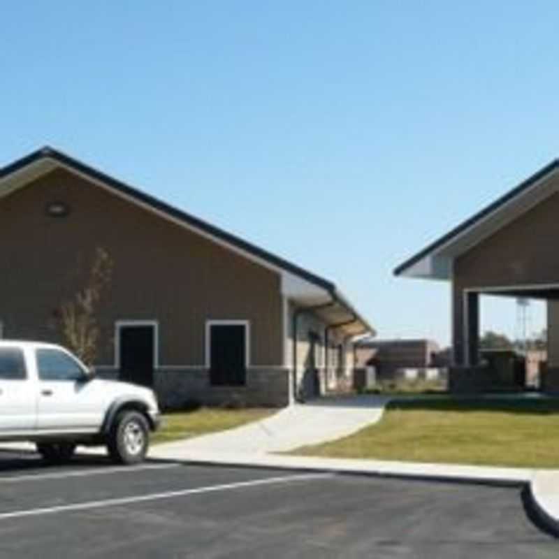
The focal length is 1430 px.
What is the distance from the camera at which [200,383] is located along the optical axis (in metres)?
35.0

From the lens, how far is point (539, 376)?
137 ft

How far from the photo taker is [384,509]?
49.3 feet

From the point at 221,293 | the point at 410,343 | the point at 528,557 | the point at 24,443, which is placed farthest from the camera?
the point at 410,343

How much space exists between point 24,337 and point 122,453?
16335 millimetres

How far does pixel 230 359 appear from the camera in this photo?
115 feet

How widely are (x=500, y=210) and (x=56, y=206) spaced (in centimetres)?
1128

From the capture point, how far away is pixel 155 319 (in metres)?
35.6

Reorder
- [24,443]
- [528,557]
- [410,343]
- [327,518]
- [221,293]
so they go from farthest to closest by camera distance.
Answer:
[410,343], [221,293], [24,443], [327,518], [528,557]

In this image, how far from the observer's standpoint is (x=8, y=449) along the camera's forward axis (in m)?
24.0

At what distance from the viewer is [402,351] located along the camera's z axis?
74.1 meters

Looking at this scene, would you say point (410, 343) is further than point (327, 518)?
Yes

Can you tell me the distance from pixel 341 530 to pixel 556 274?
23024 mm

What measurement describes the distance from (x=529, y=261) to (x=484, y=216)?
1642 millimetres

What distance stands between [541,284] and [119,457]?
56.4 ft

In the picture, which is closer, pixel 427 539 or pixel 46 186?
pixel 427 539

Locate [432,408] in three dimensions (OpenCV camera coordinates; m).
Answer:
(3.38, 2.84, 31.50)

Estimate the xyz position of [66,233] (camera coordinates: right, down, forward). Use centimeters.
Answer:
(-545, -119, 3659)

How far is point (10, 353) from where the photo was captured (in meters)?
19.9

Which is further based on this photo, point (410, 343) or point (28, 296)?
point (410, 343)

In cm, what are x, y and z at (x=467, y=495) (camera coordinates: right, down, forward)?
(220, 252, 1669)

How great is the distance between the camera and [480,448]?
22484mm

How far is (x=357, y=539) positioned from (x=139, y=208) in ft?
79.3
